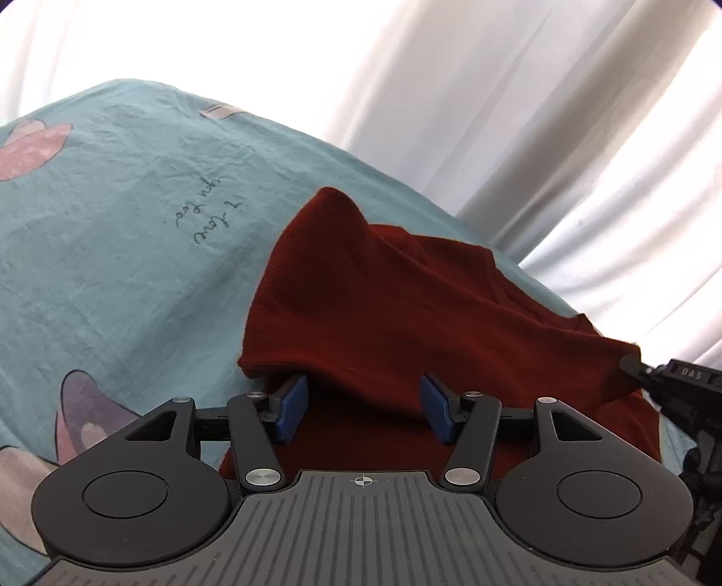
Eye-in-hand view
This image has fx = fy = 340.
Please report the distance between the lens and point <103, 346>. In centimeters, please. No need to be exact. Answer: about 15 cm
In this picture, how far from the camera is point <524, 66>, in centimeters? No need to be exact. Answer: about 30 cm
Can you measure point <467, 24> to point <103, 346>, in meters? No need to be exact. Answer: about 0.45 m
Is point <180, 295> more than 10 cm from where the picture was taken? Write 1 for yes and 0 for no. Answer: 1
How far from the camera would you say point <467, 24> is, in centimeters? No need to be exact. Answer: about 28 cm
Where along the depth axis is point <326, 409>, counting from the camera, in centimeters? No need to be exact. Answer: about 17 cm
